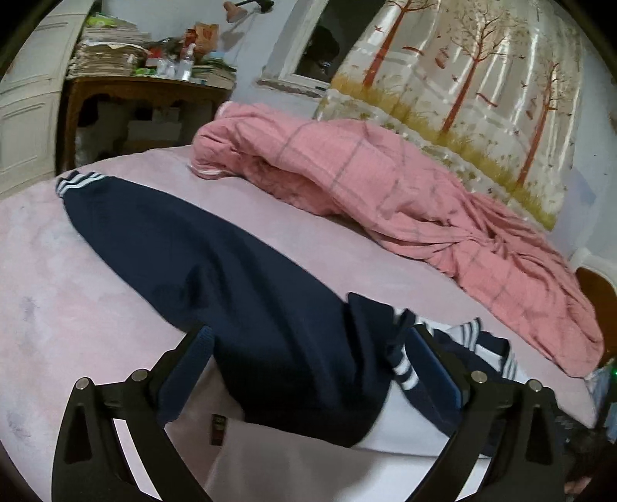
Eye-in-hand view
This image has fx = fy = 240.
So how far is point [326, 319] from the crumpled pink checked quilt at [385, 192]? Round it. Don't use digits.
thirteen inches
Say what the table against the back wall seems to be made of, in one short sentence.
The table seems to be made of wood.
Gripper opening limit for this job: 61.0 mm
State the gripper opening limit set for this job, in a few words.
61.0 mm
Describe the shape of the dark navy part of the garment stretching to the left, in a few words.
Long and sleeve-like, narrowing toward the striped end
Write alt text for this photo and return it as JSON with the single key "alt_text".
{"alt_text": "A navy and white garment with striped trim lies on a bed in front of two black gripper fingers, with a rumpled pink blanket and a tree-patterned curtain behind it."}
